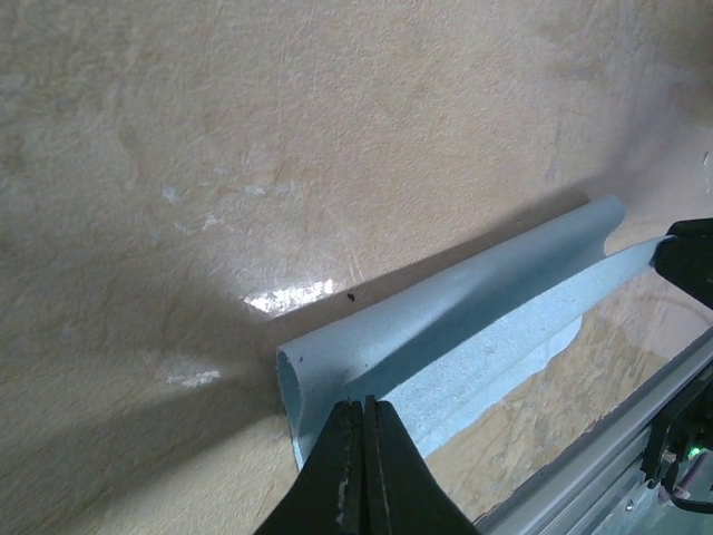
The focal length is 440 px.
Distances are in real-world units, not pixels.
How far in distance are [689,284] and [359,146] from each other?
12.7cm

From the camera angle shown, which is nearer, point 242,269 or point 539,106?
point 242,269

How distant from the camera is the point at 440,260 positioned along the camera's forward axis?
0.401 feet

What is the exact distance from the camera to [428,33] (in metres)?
0.098

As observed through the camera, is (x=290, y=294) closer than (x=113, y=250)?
No

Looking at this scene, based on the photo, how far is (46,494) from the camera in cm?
7.5

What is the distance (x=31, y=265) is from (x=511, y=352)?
117mm

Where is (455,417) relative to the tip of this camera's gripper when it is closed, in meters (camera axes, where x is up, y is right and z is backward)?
(-0.015, 0.031, -0.049)

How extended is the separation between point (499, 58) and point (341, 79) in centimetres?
5.2

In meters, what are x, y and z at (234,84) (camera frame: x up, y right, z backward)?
(0.032, -0.022, -0.075)

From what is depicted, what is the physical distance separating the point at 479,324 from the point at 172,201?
90 mm

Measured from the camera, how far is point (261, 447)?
102 mm

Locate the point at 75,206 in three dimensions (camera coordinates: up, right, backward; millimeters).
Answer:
(10, -43, -66)

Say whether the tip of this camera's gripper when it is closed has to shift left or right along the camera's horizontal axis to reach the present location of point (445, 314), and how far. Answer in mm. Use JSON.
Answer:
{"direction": "right", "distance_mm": 22}

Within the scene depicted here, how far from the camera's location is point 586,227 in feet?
0.517

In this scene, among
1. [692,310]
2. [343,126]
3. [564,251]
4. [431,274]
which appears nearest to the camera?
[343,126]

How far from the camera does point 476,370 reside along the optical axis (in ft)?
0.395

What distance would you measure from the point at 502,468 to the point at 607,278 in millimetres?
96

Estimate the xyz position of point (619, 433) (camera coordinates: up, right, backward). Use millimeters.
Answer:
(-108, 173, -285)

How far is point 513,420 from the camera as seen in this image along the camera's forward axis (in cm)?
17.9

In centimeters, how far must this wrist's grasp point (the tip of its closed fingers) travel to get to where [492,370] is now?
4.8

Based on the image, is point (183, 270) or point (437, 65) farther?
point (437, 65)

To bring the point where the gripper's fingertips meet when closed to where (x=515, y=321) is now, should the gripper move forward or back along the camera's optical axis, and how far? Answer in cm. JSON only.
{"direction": "forward", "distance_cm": 2.7}

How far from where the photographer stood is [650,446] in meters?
0.334

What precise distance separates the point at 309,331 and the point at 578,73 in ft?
0.390

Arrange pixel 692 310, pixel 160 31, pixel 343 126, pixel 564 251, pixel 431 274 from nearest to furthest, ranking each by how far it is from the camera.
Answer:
pixel 160 31 < pixel 343 126 < pixel 431 274 < pixel 564 251 < pixel 692 310

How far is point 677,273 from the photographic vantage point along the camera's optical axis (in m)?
0.147
